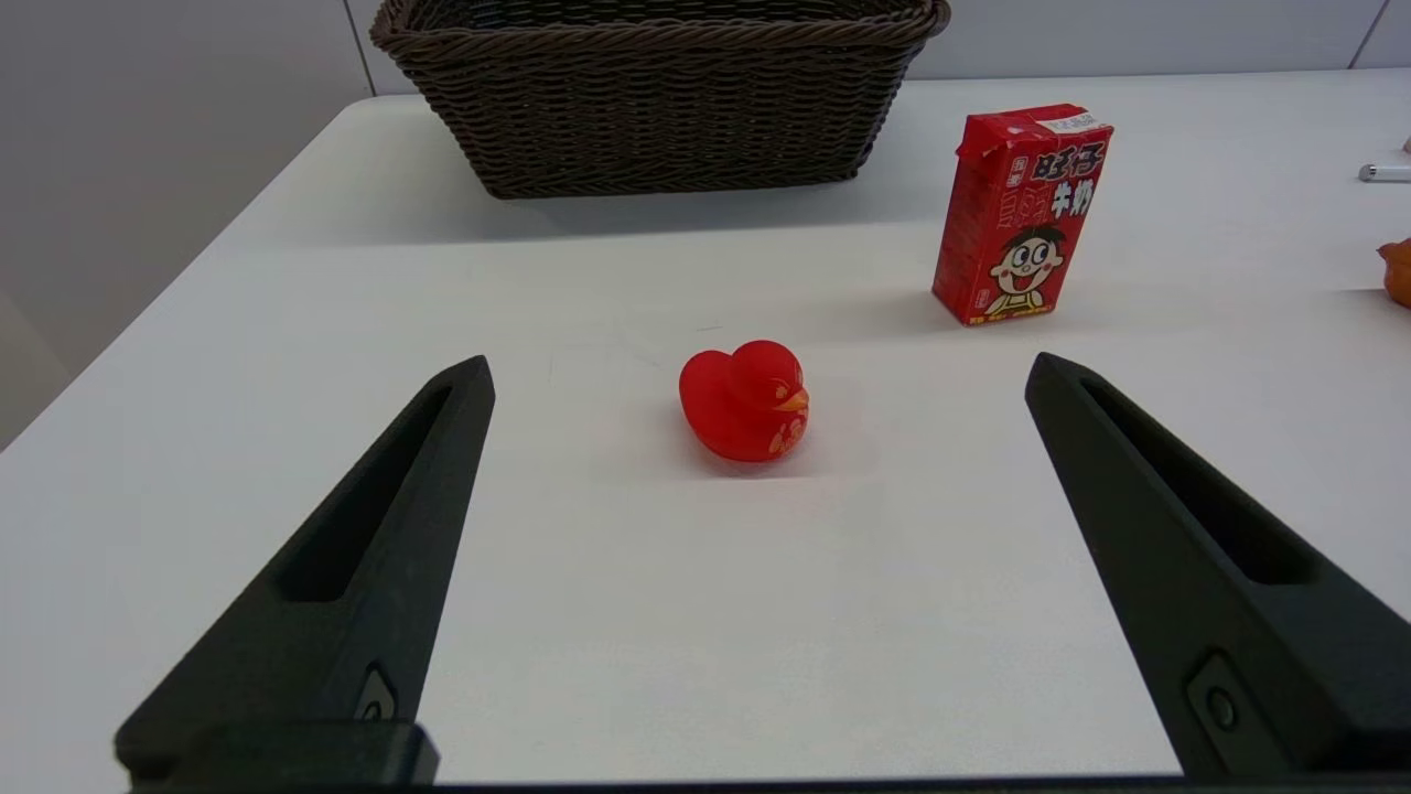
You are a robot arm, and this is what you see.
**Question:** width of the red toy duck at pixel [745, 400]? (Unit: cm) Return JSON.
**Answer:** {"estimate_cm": 4.4}

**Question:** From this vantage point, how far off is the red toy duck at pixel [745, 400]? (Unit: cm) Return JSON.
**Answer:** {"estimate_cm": 24.2}

